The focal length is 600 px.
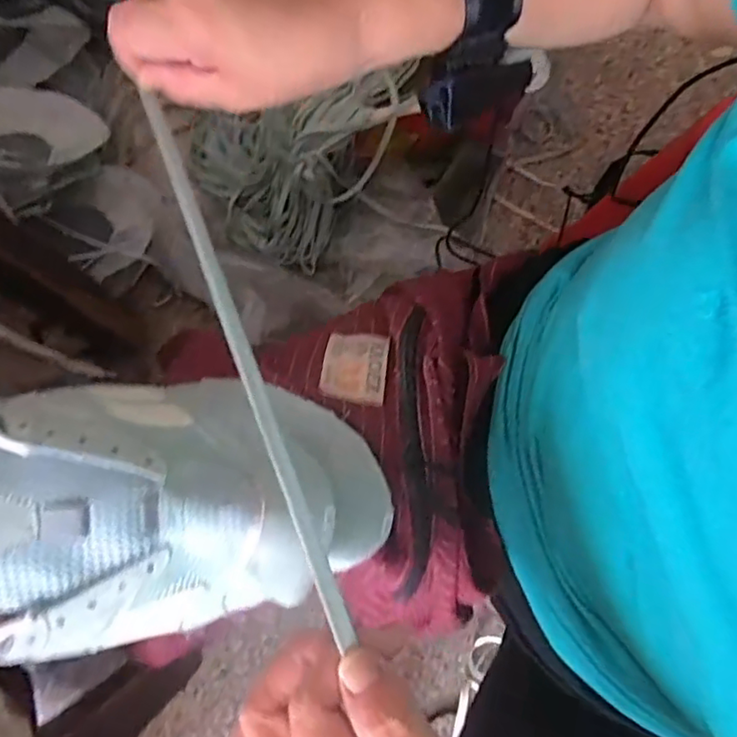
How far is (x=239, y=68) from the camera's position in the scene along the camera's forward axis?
30.6 centimetres

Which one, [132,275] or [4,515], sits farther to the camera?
[132,275]

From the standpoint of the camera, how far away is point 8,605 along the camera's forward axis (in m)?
0.293

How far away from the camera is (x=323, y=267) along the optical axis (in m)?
0.783

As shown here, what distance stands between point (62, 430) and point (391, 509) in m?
0.177

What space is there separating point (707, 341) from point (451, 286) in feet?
0.718

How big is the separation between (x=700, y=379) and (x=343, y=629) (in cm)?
16.0

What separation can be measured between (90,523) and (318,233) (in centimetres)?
51.6

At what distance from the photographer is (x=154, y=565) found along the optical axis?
0.306 m

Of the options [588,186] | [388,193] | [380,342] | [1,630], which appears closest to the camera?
[1,630]

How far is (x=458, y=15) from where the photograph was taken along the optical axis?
12.43 inches

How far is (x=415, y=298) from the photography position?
38.7 centimetres

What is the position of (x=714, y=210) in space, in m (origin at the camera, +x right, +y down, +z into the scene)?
(0.120, -0.055, 0.209)

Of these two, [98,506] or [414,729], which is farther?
[98,506]

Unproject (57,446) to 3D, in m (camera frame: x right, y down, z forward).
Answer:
(-0.156, 0.039, 0.303)

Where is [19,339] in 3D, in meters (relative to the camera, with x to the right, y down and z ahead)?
(-0.251, -0.021, 0.434)

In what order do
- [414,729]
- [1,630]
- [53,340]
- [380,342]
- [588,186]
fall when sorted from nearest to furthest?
[414,729] → [1,630] → [380,342] → [53,340] → [588,186]

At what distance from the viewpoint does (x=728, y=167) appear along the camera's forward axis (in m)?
0.211

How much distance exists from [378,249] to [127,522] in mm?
555

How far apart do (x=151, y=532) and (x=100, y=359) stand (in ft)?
1.466

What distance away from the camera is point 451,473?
343mm

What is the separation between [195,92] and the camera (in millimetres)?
330

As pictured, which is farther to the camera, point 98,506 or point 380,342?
point 380,342
